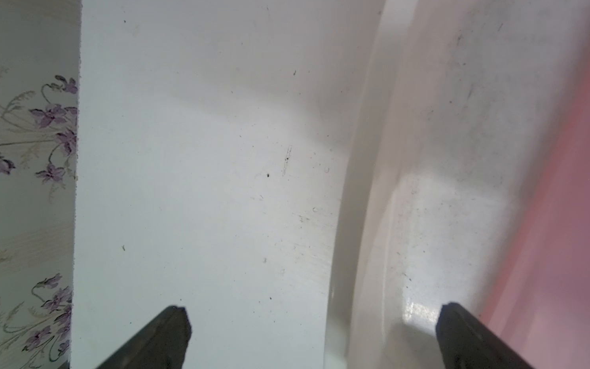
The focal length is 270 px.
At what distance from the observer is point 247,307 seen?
0.207m

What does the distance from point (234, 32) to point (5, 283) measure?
12.84 inches

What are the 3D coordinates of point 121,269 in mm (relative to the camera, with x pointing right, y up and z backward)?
(-149, -68, -248)

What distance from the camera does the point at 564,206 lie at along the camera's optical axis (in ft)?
0.408

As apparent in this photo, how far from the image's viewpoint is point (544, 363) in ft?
0.466

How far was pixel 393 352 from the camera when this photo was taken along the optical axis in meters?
0.173

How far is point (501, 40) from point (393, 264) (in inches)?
5.00

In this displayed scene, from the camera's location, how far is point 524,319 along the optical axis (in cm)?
14.1

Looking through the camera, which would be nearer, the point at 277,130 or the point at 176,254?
the point at 277,130

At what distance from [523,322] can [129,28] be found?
310mm

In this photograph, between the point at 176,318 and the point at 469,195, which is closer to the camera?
the point at 176,318

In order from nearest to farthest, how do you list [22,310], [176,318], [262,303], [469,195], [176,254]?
1. [176,318]
2. [469,195]
3. [262,303]
4. [176,254]
5. [22,310]

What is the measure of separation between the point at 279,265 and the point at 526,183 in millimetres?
153

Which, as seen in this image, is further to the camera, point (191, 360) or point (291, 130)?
point (191, 360)

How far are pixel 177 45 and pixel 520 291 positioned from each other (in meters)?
0.255

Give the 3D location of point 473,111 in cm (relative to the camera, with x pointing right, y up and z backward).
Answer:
(9.4, 3.6, -13.1)

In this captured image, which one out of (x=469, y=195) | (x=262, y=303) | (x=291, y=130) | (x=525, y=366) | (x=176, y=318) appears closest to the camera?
(x=525, y=366)

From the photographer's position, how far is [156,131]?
20.7 centimetres

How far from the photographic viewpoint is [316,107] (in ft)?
0.525

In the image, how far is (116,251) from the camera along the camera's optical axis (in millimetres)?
246

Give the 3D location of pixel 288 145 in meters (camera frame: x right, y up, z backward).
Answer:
(-0.003, 0.024, -0.171)

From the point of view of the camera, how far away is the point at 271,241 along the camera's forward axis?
0.621 feet

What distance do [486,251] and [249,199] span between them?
0.483 ft
